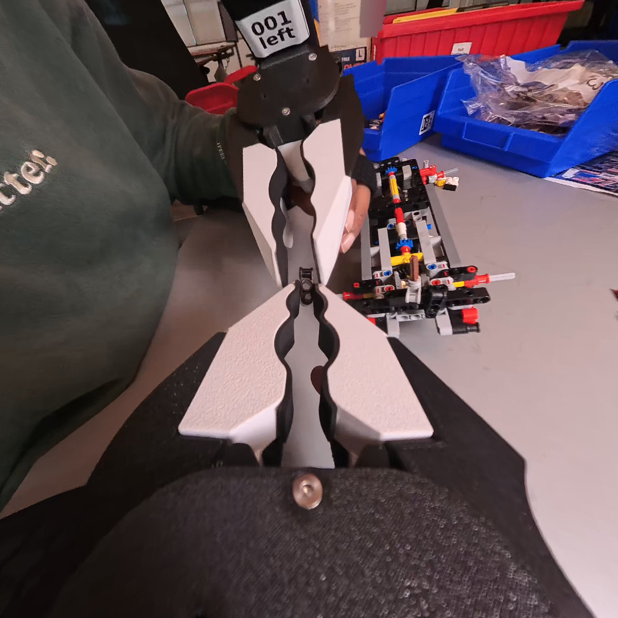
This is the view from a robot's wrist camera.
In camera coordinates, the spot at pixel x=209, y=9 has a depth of 456.9 centimeters.
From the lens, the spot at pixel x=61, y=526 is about 13.4 centimeters away.
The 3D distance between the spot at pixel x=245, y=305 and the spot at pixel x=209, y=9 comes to 701.9 centimeters.
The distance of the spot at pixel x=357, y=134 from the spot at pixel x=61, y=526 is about 26.8 centimeters.
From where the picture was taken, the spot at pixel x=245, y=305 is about 25.5 centimeters away.
